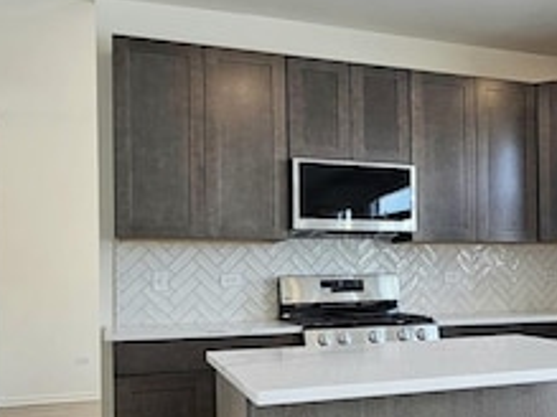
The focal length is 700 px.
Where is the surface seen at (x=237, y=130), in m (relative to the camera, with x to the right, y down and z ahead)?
(-0.20, -0.43, 4.15)

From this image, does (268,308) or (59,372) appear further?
(59,372)

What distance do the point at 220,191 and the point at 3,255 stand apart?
156 inches

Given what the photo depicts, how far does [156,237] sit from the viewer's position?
13.3 feet

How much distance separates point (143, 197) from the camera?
4.00m

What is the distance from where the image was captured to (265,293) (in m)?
4.40

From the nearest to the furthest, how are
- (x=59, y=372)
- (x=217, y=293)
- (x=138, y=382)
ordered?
1. (x=138, y=382)
2. (x=217, y=293)
3. (x=59, y=372)

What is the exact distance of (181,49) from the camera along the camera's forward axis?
4.13m

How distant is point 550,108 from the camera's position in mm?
4562

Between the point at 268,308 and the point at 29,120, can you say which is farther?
the point at 29,120

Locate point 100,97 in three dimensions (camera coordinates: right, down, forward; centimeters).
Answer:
(-97, -61, 433)

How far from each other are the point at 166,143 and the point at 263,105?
59cm

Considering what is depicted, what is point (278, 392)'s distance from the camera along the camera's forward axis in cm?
163

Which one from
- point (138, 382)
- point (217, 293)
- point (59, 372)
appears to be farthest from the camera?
point (59, 372)

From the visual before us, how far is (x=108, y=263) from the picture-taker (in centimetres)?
423

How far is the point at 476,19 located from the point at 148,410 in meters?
3.02

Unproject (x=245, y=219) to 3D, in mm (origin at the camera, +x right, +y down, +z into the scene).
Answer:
(-163, 77, 4111)

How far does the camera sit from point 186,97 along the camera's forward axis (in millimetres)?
4103

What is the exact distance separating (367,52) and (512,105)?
1.02 metres

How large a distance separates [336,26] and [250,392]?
344 centimetres

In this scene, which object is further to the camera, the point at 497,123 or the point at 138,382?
the point at 497,123

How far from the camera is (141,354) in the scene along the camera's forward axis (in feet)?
11.9

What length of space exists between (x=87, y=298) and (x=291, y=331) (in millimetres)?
4177
